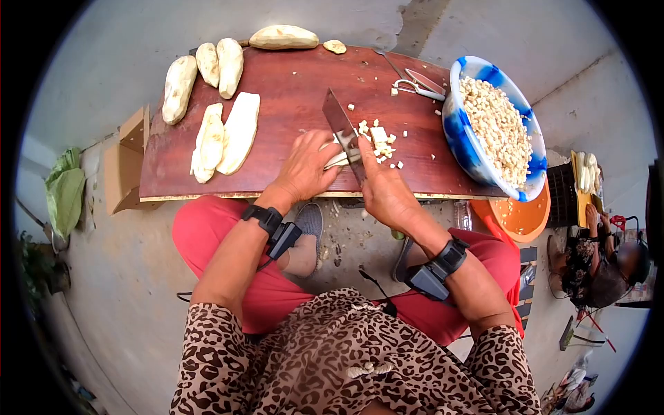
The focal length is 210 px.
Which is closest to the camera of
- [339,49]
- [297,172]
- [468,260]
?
[468,260]

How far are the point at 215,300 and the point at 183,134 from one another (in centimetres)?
37.7

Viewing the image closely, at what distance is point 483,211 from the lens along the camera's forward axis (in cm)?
69.0

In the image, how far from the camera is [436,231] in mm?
267

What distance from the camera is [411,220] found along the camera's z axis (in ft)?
0.890

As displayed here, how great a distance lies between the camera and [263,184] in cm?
38.2

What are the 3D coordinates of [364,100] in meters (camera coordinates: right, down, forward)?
(0.054, -0.251, 0.423)

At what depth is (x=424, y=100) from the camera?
1.486 feet

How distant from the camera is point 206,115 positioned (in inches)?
13.76

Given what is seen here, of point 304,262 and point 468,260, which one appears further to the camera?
point 304,262

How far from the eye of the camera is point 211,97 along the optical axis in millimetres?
368

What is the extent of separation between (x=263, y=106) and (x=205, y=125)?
0.132 metres

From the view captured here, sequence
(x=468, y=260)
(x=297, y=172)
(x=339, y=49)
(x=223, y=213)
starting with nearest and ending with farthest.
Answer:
(x=468, y=260), (x=223, y=213), (x=297, y=172), (x=339, y=49)

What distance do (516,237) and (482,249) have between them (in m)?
0.488

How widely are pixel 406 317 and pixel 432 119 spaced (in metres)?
0.451

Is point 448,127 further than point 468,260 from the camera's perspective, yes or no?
Yes

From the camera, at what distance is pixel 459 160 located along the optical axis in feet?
1.407

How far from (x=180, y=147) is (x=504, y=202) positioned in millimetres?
1241

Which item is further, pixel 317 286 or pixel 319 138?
pixel 317 286

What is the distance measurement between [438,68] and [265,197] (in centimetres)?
58.8

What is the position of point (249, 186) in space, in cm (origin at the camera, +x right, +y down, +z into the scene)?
(-17.2, -5.3, 37.9)

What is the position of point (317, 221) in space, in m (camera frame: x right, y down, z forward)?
(-0.067, 0.023, 0.627)

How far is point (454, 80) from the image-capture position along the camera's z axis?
31.8 centimetres
